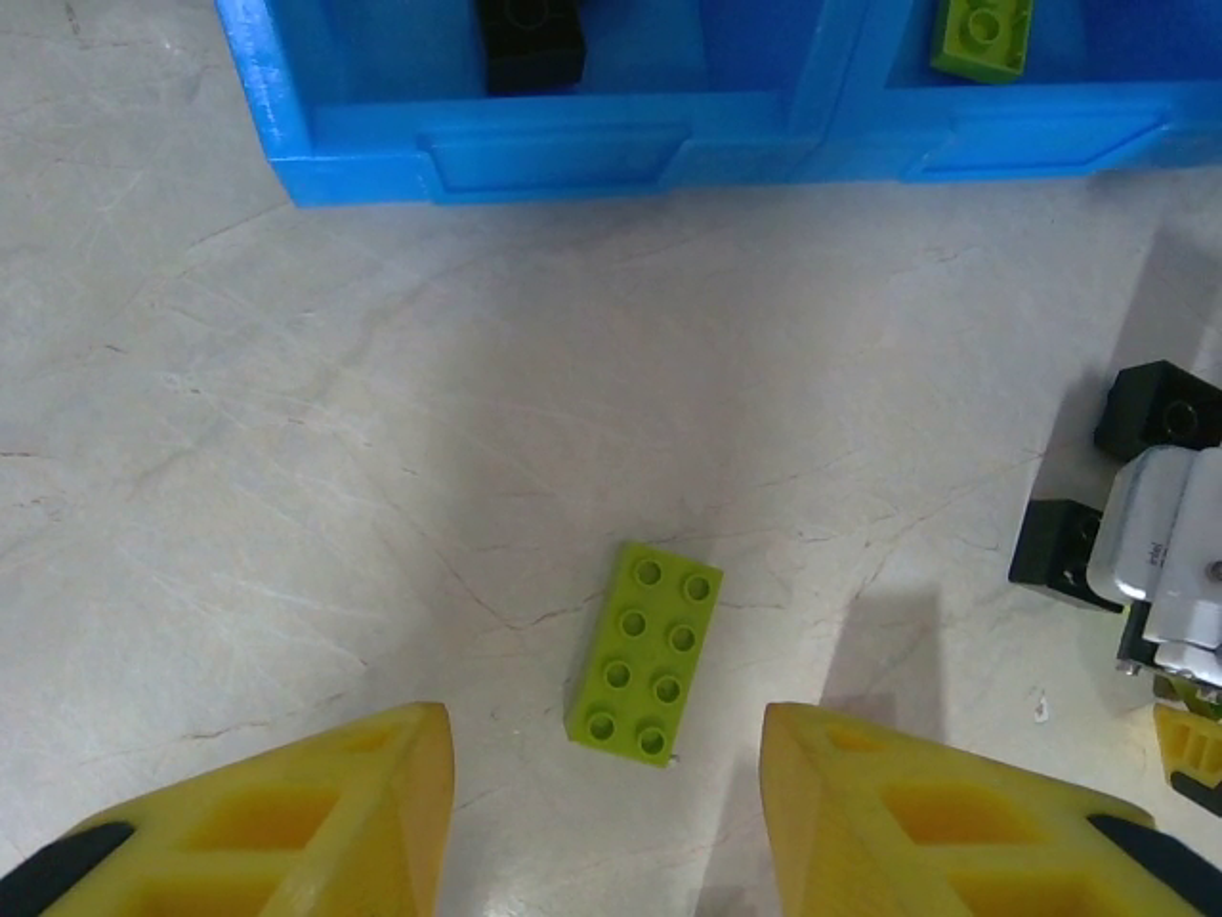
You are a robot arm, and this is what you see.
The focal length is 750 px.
the flat green brick near x=648, y=656 width estimate:
34 mm
the flat green brick near x=648, y=656 longest visible dimension:
63 mm
depth at the flat green brick near x=648, y=656:
229 mm
